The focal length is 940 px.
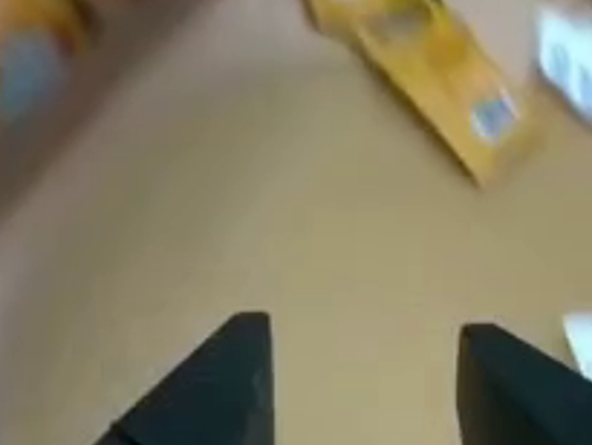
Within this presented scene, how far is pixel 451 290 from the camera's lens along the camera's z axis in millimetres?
325

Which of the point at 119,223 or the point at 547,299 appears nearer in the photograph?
the point at 119,223

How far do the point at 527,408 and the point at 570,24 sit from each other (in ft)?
1.351

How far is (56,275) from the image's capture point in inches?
10.03

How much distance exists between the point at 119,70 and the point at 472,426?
0.675 ft

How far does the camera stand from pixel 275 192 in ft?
1.015

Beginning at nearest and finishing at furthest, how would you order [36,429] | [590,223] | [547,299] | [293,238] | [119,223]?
[36,429] → [119,223] → [293,238] → [547,299] → [590,223]

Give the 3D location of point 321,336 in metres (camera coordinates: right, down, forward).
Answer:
(0.008, 0.035, 0.288)

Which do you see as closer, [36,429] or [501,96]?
[36,429]

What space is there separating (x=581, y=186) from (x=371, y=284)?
13.5 centimetres

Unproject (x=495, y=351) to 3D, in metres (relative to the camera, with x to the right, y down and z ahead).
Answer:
(0.021, 0.013, 0.097)

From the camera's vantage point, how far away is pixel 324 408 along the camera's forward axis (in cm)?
27.5

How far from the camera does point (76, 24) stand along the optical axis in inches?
10.78

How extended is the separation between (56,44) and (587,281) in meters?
0.219

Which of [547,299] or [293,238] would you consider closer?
[293,238]

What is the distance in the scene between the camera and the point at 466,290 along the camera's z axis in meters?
0.329

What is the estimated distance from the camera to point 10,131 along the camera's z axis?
212 mm

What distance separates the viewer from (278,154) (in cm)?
31.9

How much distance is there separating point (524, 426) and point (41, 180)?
0.681 feet

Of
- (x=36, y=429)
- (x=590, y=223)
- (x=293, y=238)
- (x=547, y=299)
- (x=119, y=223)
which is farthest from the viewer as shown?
(x=590, y=223)

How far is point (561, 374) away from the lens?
9.1 centimetres

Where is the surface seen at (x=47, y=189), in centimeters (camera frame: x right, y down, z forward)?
(-7.1, -1.0, 26.8)

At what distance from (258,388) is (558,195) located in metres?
0.317
